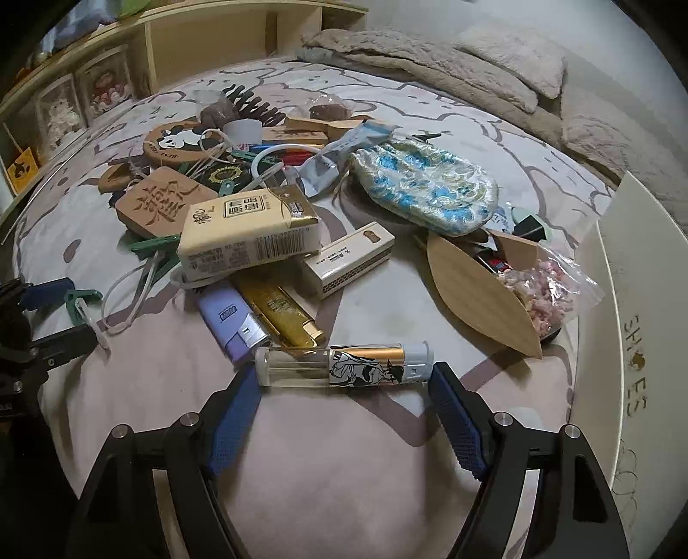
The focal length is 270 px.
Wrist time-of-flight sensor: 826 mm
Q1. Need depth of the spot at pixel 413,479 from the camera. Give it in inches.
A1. 3.7 in

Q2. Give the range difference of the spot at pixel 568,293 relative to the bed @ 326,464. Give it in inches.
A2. 1.0 in

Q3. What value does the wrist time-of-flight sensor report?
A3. The wrist time-of-flight sensor reports 826 mm.

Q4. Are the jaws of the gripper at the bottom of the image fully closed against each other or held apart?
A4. Held apart, partly open

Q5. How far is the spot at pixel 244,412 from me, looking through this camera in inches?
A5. 3.6 in

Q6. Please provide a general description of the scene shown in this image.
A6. A black gripper with blue pads is positioned around a clear lighter with a cartoon-like design. Behind it lies a cluttered pile of small items, including other lighters, small boxes, a leaf-shaped wooden piece and a shiny blue-and-white patterned pouch. A wooden shelf stands in the background, and a white box bearing the lettering "SHOES" is on the right.

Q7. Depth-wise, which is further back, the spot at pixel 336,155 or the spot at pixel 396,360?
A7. the spot at pixel 336,155

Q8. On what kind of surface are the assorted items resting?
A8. A bed with a light patterned cover

